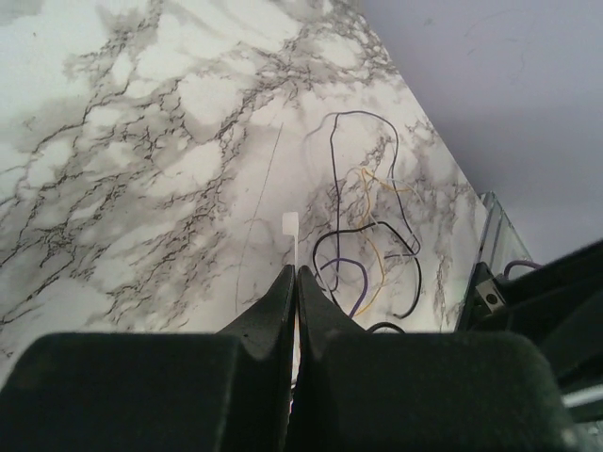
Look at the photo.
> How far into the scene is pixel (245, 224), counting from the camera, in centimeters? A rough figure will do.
28 centimeters
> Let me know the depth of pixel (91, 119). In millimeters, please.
225 millimeters
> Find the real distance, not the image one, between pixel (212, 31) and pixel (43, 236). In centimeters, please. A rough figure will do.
23 centimeters
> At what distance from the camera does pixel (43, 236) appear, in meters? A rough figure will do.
0.19 meters
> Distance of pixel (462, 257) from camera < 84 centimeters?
Yes
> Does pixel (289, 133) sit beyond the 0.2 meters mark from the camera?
Yes
